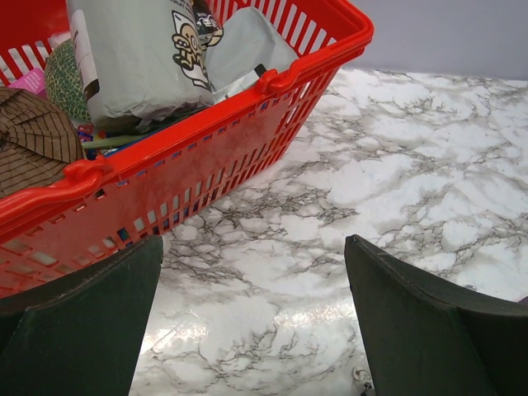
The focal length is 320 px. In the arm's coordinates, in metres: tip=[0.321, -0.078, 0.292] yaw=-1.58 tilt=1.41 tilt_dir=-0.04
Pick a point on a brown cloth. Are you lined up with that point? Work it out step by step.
Brown cloth: pixel (39, 139)
Spot straight below the gripper: (215, 332)
Gap right in the picture ≈ -0.139 m
Gap up in the picture ≈ 0.085 m
Picture right, in the arm's axes = (cos(yaw), sin(yaw)) = (cos(-1.58), sin(-1.58)) = (-0.009, -1.000)
Picture up, in the arm's axes = (-sin(yaw), cos(yaw)) = (1.000, -0.009)
Move = gap right * picture right + gap up * picture up = -0.139 * (-0.009, -1.000) + 0.085 * (1.000, -0.009) = (0.086, 0.138) m
New position = tip + move = (0.321, -0.078) + (0.086, 0.138) = (0.407, 0.060) m
Distance to move = sqrt(0.086^2 + 0.138^2) = 0.163 m
Lined up (within 0.02 m)? 0.163 >= 0.02, so no
